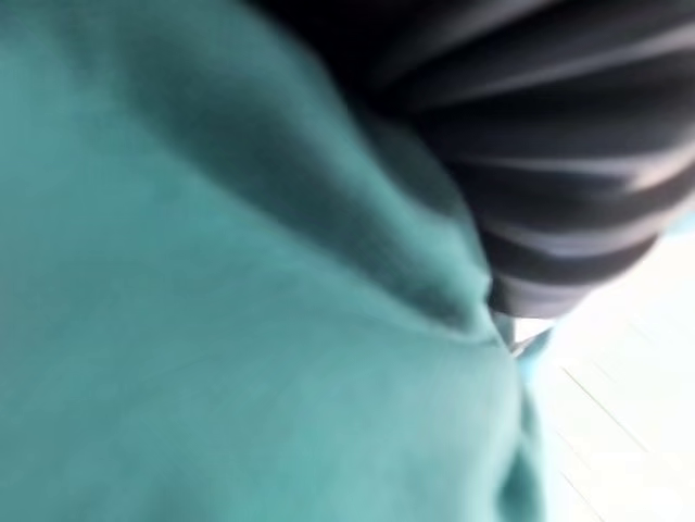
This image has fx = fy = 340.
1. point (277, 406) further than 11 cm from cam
No
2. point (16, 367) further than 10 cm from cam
No
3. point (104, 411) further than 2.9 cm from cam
Yes
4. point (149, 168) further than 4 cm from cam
Yes
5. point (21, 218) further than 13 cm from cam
No
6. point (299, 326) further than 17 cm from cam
No
